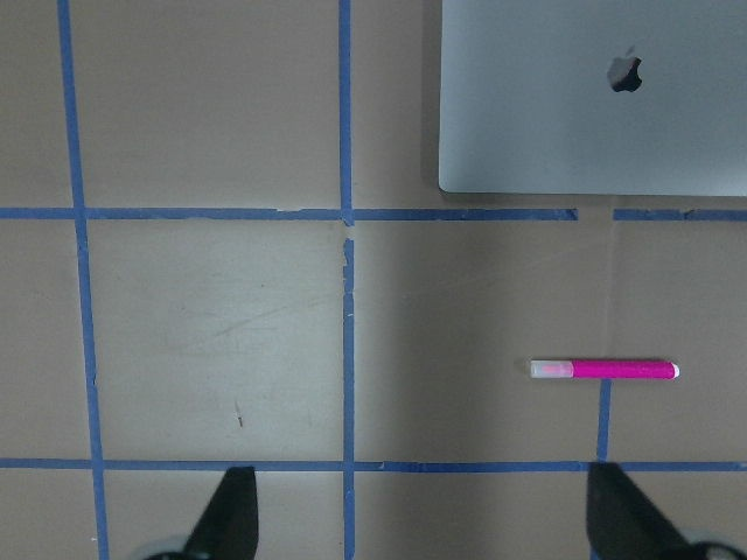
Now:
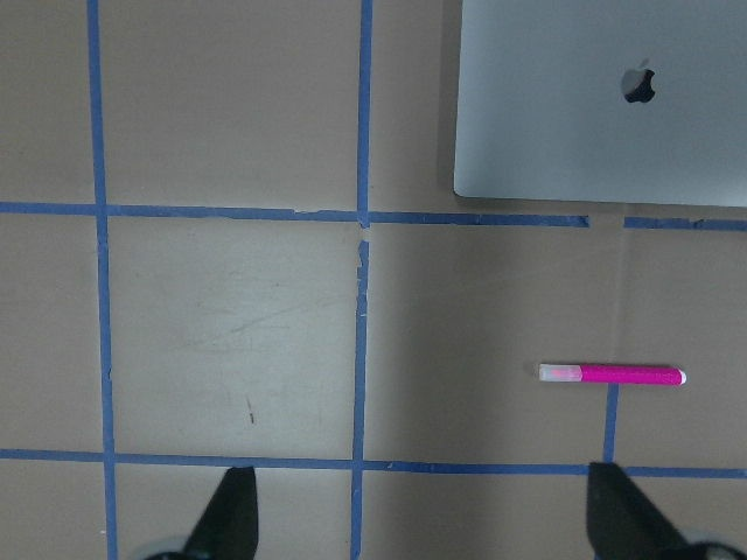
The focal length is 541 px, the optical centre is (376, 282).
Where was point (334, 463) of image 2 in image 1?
[325, 465]
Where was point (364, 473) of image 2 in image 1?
[356, 474]
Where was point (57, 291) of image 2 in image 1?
[38, 297]
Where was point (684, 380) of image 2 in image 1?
[677, 374]
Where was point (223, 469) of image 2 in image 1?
[216, 472]
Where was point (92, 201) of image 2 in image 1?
[70, 204]
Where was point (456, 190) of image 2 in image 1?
[442, 186]
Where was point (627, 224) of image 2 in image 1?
[616, 216]
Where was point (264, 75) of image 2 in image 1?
[242, 71]
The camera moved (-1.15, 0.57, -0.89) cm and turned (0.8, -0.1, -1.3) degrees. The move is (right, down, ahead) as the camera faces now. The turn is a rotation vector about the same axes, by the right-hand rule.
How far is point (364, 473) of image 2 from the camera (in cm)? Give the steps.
Same point in image 1: (356, 474)
Lens distortion: small
Corrected for the turn = (356, 474) rotated by (-0.8, 0.1, 1.3) degrees = (352, 482)
Disparity in x = 352 - 364 = -12 px
Pixels from centre = 352 - 376 = -24 px
Depth = (focal length * move right - pixels from centre * move ahead) / disparity = (541 * (-1.15) - (-24) * (-0.89)) / (-12) = (-622.15 - 21.36) / (-12) = -643.51 / (-12) = 53.6 cm
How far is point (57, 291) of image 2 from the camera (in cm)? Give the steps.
Same point in image 1: (38, 297)
Lens distortion: small
Corrected for the turn = (38, 297) rotated by (-0.8, 0.1, 1.3) degrees = (39, 297)
Disparity in x = 39 - 57 = -18 px
Pixels from centre = 39 - 376 = -337 px
Depth = (focal length * move right - pixels from centre * move ahead) / disparity = (541 * (-1.15) - (-337) * (-0.89)) / (-18) = (-622.15 - 299.93) / (-18) = -922.08 / (-18) = 51.2 cm
